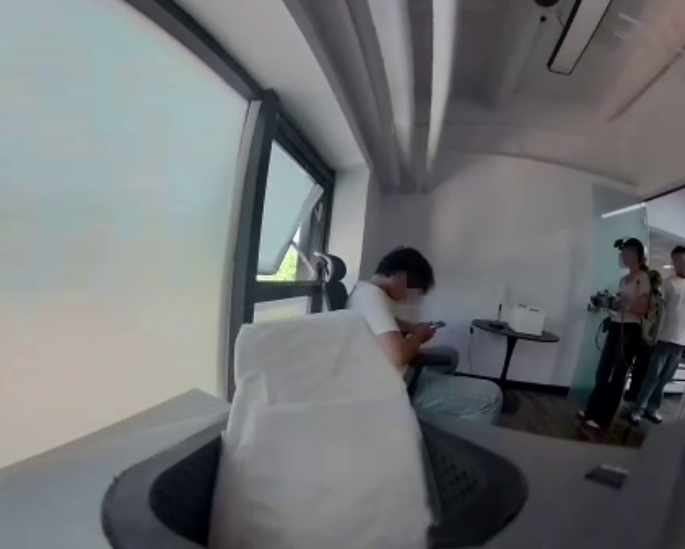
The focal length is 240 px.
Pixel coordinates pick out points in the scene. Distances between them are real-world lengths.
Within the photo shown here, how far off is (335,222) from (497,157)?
80.19 inches

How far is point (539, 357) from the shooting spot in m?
2.14

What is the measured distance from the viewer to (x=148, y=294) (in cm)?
58.4

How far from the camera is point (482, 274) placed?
2.32 metres

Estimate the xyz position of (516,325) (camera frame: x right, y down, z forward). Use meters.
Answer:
(1.473, 0.403, 1.825)

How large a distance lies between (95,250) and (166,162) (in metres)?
0.34

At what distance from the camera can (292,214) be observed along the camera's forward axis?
1693mm

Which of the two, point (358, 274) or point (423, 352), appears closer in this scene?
point (423, 352)

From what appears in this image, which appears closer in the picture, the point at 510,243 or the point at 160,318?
the point at 160,318

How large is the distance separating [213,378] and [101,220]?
0.70 m

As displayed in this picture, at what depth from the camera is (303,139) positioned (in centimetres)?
129.1

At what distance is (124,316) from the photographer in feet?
1.67

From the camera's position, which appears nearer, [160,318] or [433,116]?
[160,318]

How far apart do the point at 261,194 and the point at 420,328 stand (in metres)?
0.94

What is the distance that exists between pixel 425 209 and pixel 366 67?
67.06 inches

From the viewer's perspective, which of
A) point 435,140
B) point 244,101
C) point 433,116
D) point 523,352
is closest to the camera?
point 244,101

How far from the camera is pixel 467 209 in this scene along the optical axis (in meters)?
2.40

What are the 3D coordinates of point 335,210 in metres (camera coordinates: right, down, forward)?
(-0.045, -0.468, 1.777)

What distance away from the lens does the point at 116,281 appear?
1.590 ft

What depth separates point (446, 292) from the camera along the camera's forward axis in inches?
94.69

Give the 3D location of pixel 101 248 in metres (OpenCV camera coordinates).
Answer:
(-0.586, -0.075, 0.442)

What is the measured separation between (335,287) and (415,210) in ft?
5.69

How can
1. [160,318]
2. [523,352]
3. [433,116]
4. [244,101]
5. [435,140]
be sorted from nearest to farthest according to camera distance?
[160,318] → [244,101] → [433,116] → [435,140] → [523,352]
